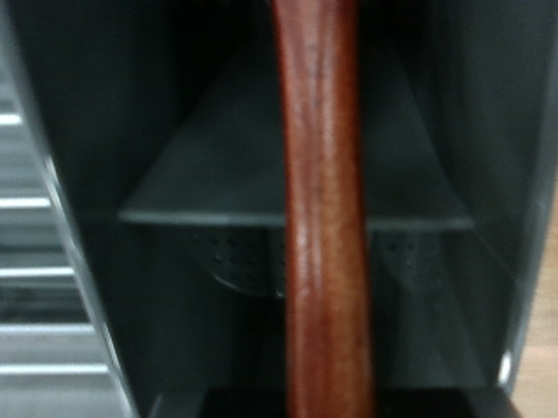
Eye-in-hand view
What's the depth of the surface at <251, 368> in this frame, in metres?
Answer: 0.167 metres
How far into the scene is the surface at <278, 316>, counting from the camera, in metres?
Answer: 0.192 metres
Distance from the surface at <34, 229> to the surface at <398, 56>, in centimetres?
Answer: 16.2 centimetres
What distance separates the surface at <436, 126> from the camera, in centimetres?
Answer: 8.9 centimetres
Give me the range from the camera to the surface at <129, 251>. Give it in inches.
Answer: 3.1 inches
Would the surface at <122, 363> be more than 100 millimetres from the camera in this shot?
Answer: no
